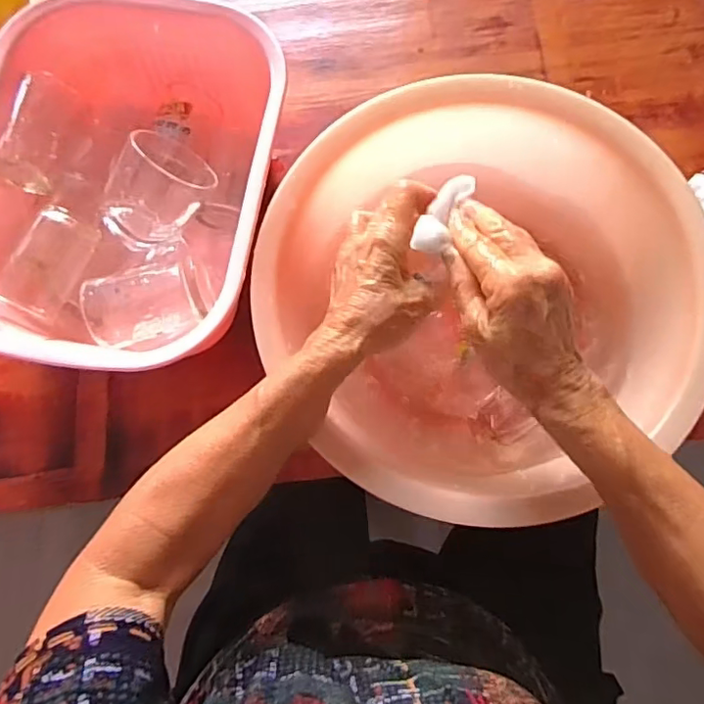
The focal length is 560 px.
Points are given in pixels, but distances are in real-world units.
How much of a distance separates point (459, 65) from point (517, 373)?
0.381 metres

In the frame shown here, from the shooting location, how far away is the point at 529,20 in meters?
0.559

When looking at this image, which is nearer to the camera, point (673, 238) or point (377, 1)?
point (673, 238)

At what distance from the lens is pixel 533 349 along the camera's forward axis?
312mm

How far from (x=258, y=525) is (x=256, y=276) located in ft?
0.988

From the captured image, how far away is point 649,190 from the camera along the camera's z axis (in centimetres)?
41.6

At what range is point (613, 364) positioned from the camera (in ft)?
1.519

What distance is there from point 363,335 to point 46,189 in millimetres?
305

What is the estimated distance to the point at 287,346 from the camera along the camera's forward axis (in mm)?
401

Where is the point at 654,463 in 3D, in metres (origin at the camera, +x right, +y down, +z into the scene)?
(0.168, 0.062, 0.307)

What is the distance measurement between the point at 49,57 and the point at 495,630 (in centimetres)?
60.4

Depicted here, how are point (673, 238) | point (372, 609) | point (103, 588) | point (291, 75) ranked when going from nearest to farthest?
point (103, 588) → point (673, 238) → point (372, 609) → point (291, 75)

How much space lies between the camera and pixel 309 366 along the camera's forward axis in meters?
0.342

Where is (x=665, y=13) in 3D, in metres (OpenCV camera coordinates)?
(0.321, -0.348, 0.556)

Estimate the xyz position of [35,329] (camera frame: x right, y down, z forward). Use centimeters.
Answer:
(-24.6, -1.8, 44.9)

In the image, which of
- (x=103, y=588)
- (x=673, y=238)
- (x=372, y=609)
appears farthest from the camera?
(x=372, y=609)

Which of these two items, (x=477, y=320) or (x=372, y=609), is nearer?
(x=477, y=320)

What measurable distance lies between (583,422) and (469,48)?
0.424 meters

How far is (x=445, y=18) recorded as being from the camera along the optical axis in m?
0.567

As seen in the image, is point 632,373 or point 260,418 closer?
point 260,418

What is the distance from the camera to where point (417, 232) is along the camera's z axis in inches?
13.93

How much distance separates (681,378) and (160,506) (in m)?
0.348

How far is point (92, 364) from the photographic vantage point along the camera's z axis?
16.14 inches
